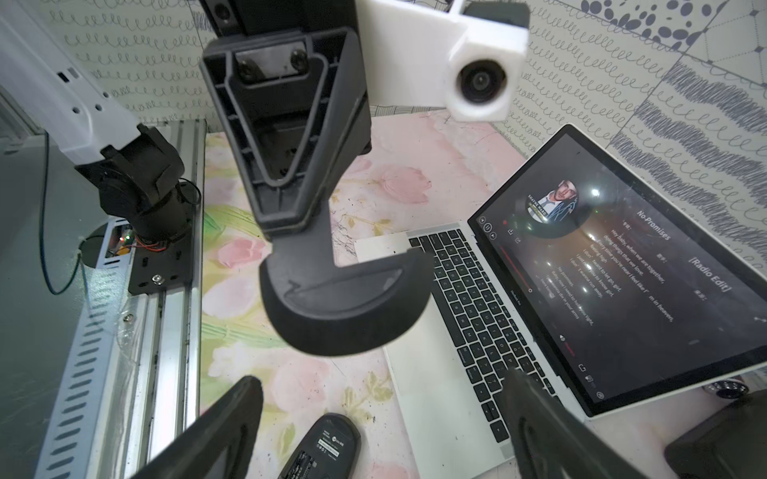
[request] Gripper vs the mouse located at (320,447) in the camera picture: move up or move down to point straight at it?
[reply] down
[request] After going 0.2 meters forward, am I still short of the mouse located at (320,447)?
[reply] no
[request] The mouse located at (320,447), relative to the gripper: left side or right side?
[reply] left
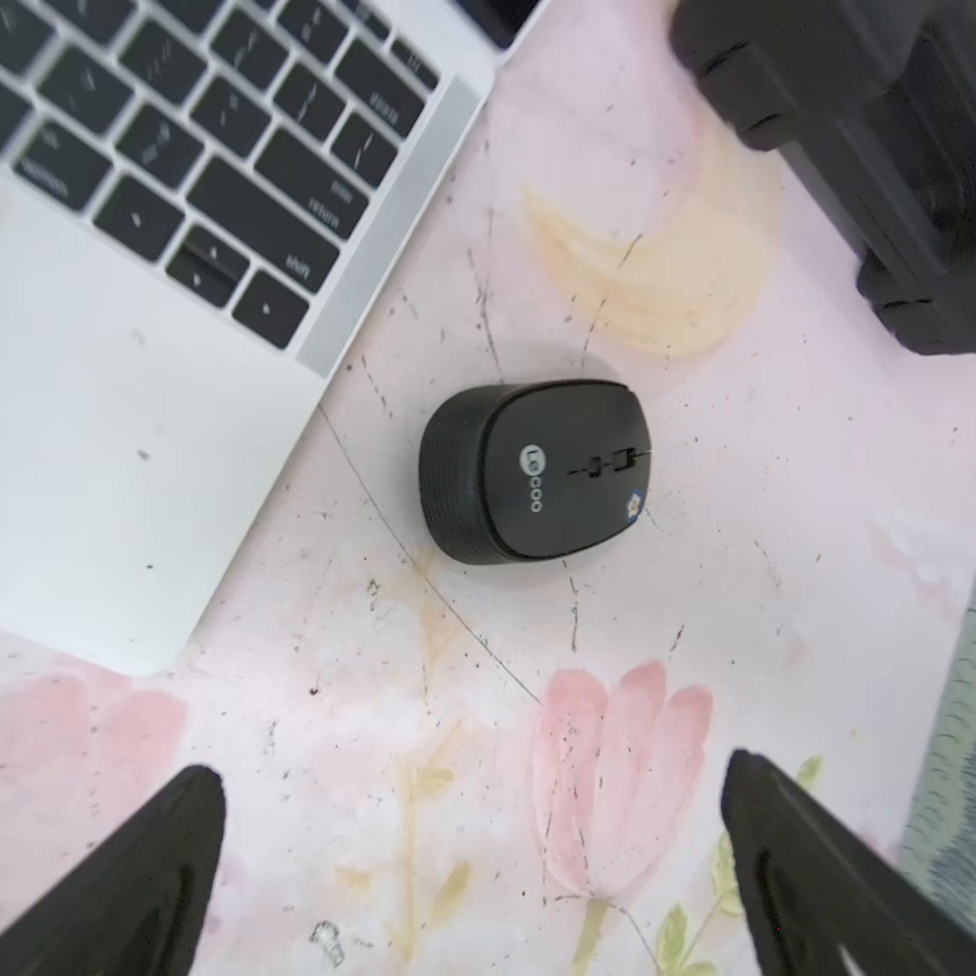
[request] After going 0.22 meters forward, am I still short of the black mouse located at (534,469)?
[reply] no
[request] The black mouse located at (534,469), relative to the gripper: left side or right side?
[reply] right
